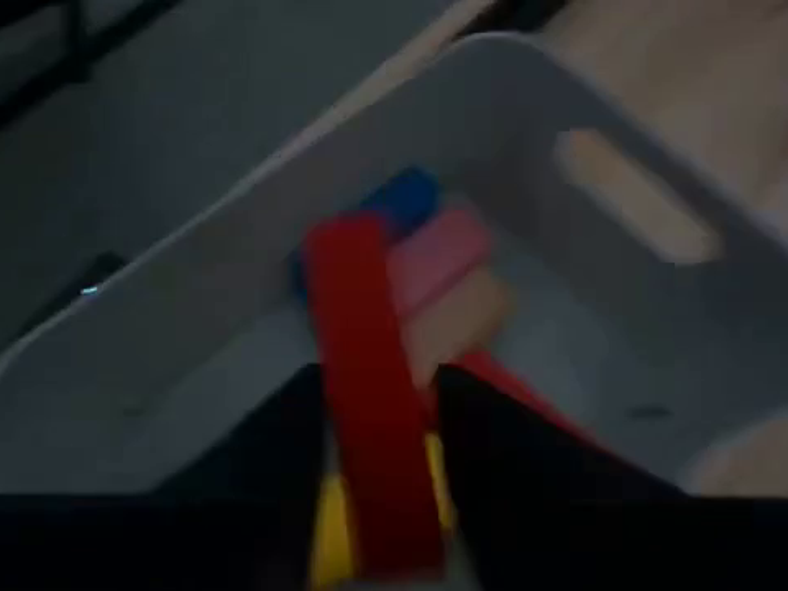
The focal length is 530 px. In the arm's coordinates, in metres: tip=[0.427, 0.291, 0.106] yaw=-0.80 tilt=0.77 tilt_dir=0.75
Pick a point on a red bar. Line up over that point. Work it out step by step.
Red bar: at (363, 370)
Where the gripper would land: (386, 393)
Gap right in the picture ≈ -0.006 m
Gap up in the picture ≈ 0.000 m
Picture right, in the arm's axes = (cos(yaw), sin(yaw)) = (cos(-0.80), sin(-0.80)) = (0.697, -0.717)
Picture up, in the arm's axes = (-sin(yaw), cos(yaw)) = (0.717, 0.697)
Move = gap right × picture right + gap up × picture up = -0.006 × (0.697, -0.717) + 0.000 × (0.717, 0.697) = (-0.004, 0.004) m
Target = tip + move = (0.427, 0.291) + (-0.004, 0.004) = (0.423, 0.295) m
Length of the move = √((-0.004)² + 0.004²) = 0.006 m
Lined up before moving (within 0.02 m)? 0.006 < 0.02, so yes
